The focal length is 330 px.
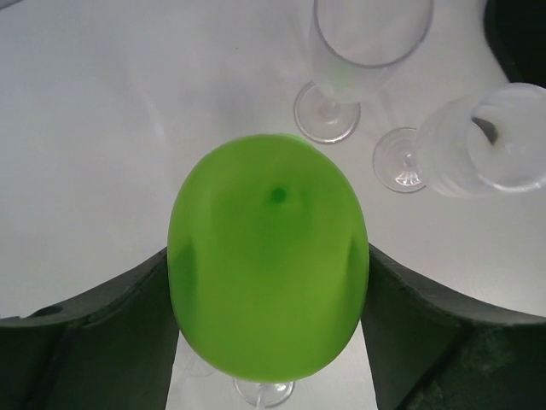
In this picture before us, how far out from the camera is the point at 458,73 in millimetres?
344

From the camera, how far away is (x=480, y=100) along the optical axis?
176 mm

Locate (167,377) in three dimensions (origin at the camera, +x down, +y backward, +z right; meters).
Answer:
(0.059, -0.113, -0.037)

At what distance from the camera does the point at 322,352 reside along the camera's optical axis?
113 mm

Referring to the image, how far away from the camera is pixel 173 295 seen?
0.11m

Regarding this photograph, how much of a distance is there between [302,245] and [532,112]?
157 mm

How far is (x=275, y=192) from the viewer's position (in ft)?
0.35

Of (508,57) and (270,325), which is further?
(508,57)

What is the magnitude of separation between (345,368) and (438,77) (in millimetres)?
333

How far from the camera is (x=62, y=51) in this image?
371 mm

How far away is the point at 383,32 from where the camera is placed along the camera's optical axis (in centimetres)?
15.0

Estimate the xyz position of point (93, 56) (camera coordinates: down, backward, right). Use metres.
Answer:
(-0.167, -0.369, -0.205)

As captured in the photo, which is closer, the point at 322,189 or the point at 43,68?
the point at 322,189

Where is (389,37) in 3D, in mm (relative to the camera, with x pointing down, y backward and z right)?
(-77, -150, 52)

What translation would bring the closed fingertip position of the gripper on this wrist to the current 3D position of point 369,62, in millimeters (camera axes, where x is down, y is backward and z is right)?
(-85, -5, 46)

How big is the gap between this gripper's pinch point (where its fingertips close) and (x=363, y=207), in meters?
0.23

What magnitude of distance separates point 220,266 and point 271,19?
12.98 inches

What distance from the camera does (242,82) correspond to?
360 millimetres

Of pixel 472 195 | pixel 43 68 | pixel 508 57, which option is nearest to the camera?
pixel 472 195

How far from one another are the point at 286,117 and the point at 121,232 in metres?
0.23

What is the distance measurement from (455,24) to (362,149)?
0.525ft

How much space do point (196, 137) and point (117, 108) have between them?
97 mm

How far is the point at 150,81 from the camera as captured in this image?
366 mm

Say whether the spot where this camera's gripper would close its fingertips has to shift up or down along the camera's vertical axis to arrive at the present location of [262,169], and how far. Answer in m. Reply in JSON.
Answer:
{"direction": "up", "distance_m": 0.030}

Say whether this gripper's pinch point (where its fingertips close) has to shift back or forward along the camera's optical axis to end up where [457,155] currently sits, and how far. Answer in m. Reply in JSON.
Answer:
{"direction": "forward", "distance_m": 0.038}

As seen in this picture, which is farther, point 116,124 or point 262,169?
point 116,124

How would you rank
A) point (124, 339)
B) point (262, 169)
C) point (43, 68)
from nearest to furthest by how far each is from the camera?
point (124, 339), point (262, 169), point (43, 68)
